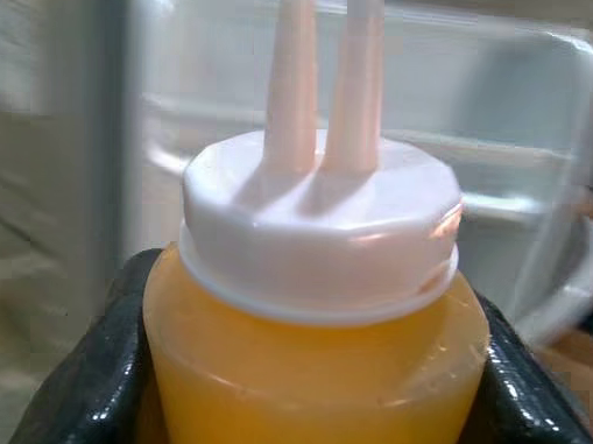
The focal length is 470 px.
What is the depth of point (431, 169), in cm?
6.4
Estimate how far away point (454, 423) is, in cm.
6.1
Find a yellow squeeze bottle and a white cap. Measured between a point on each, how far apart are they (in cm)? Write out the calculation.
Yellow squeeze bottle: pixel (317, 324), depth ~ 5.6 cm
White cap: pixel (366, 204), depth ~ 5.6 cm
Gap in the image plane ~ 1.5 cm
Depth gap = 5.6 - 5.6 = 0.0 cm
Distance = sqrt(gap in the image plane**2 + depth gap**2) = sqrt(1.5**2 + 0.0**2) = 1.5 cm
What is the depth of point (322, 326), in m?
0.056
